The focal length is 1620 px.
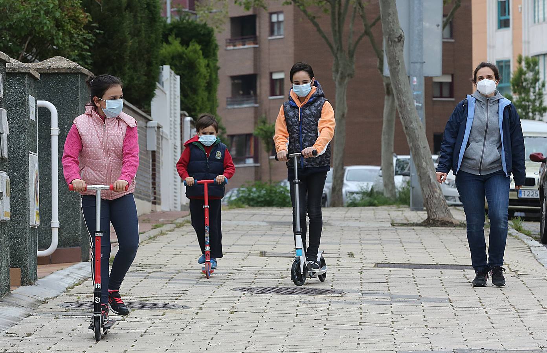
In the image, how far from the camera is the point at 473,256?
48.1ft

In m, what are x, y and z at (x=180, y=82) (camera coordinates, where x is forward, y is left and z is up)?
(44.11, 2.54, 2.57)

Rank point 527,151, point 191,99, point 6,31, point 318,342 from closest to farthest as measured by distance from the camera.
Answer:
point 318,342, point 6,31, point 527,151, point 191,99

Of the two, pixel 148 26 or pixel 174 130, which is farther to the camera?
pixel 174 130

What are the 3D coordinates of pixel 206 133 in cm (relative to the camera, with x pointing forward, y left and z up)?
(1562, 65, 41)

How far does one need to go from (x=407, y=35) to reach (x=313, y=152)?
59.0 feet

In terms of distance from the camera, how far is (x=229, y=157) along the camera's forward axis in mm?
15723

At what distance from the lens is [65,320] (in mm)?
10955

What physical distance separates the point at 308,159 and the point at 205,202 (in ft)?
4.72

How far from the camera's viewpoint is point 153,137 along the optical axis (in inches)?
1247

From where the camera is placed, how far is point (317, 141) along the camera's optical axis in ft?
45.6

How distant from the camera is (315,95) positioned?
14342mm

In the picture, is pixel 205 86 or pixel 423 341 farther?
pixel 205 86

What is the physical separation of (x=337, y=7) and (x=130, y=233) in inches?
1771

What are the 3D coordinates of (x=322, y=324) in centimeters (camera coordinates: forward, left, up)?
(1086, -33, -99)

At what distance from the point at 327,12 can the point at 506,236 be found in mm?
38504

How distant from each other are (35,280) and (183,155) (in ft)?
8.30

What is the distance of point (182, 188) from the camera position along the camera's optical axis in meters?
41.7

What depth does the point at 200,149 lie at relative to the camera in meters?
15.6

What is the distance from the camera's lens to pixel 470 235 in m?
14.8

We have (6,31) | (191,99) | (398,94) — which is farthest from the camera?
(191,99)

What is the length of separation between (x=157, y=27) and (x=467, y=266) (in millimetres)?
15263

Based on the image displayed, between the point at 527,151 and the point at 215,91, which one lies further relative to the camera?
the point at 215,91
